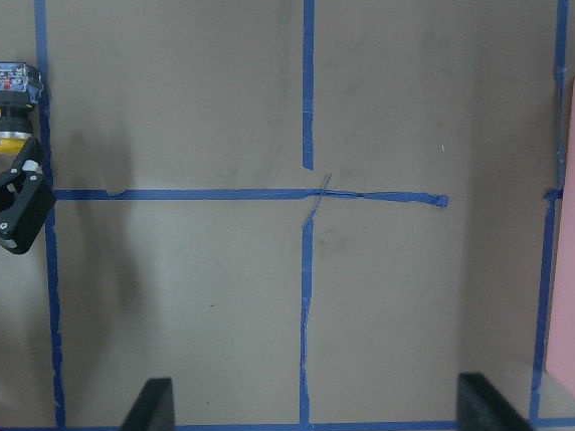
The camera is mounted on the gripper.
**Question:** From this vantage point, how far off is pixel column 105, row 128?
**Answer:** Approximately 0.427 m.

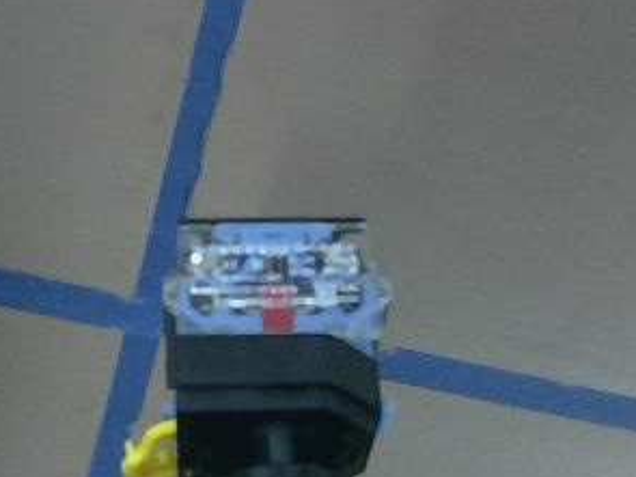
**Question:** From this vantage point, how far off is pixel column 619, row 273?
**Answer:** Approximately 0.303 m.

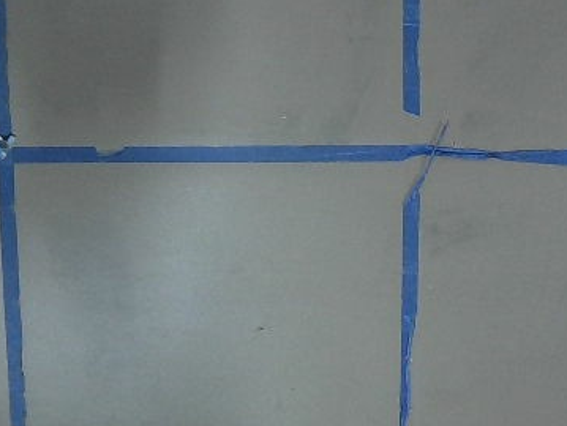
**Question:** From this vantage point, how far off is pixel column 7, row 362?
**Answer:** Approximately 0.476 m.

